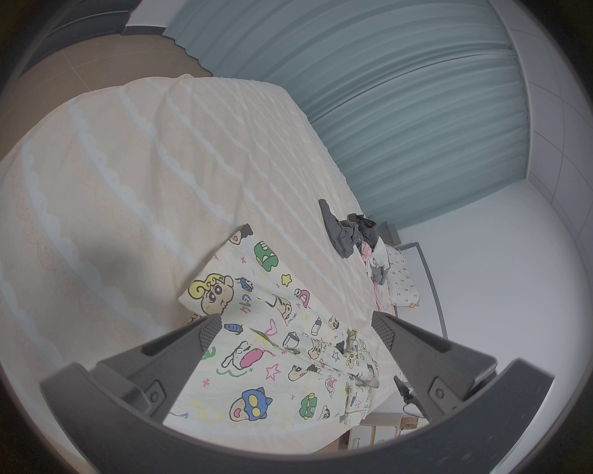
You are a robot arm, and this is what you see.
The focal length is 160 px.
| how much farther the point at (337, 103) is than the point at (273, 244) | 29.3 in |
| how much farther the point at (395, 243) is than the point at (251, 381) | 63.6 in |
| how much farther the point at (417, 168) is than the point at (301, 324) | 40.9 in |
